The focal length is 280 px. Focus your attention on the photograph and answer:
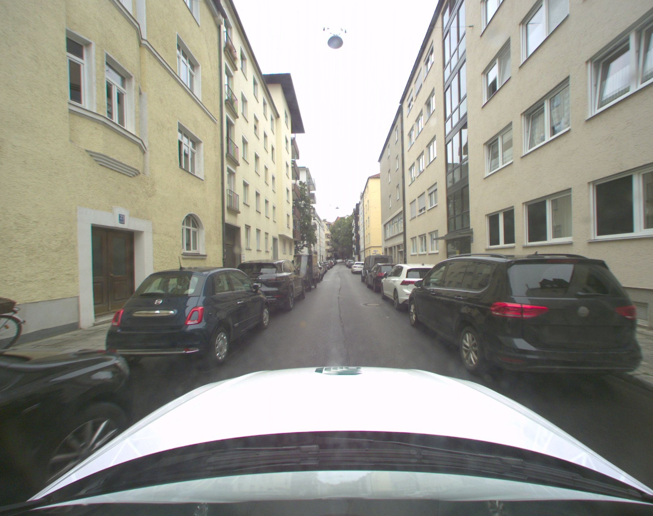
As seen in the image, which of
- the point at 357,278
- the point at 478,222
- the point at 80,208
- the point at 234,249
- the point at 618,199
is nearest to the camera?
the point at 618,199

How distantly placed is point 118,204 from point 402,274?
8.24 metres

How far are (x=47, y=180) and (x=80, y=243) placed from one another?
1.37m

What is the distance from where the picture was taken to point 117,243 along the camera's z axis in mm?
8476

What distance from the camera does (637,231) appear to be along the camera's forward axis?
210 inches

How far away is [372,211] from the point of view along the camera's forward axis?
170 ft

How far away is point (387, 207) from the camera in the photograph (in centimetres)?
3270

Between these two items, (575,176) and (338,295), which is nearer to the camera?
(575,176)

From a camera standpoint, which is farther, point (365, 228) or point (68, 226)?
point (365, 228)

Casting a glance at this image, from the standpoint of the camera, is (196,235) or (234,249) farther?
(234,249)

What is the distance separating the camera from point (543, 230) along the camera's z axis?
25.8 ft

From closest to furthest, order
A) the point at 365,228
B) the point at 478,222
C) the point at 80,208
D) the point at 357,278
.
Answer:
the point at 80,208 < the point at 478,222 < the point at 357,278 < the point at 365,228

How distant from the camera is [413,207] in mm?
21446

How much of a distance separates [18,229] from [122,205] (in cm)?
264

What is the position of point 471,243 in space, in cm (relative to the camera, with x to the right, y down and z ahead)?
(625, -59, 1193)

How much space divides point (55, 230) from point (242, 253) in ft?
36.6

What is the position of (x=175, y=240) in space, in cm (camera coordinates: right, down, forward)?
(-533, -59, 1011)

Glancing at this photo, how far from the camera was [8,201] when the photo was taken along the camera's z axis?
5113 mm

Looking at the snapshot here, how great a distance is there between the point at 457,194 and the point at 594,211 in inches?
347

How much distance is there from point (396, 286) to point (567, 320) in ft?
19.3

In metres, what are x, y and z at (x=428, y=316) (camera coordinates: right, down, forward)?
(1.99, 1.13, 5.38)

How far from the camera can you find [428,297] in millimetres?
5408

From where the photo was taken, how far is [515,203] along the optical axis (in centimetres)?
896
